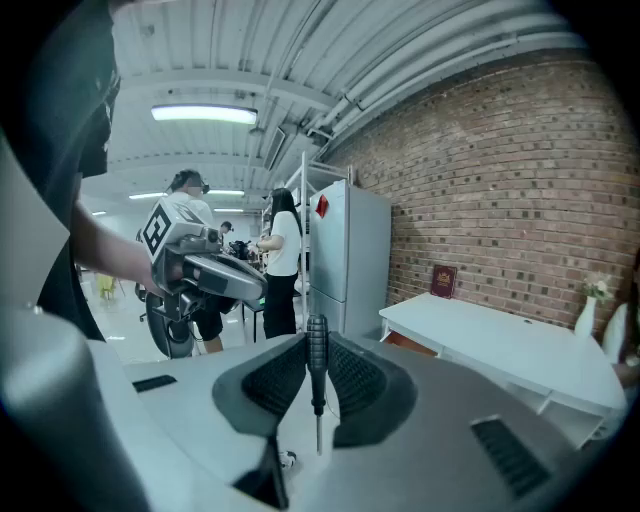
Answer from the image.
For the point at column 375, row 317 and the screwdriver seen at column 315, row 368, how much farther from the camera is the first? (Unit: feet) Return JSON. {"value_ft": 3.9}
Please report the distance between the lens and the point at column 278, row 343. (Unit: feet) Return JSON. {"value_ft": 0.3}
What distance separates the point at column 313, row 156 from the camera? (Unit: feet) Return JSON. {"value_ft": 7.5}
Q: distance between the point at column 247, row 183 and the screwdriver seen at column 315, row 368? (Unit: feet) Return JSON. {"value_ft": 15.8}
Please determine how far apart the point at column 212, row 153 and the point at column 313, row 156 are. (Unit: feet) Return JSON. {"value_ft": 6.7}
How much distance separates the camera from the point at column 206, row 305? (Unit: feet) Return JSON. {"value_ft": 0.7}
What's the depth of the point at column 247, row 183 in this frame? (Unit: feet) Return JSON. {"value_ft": 12.6}
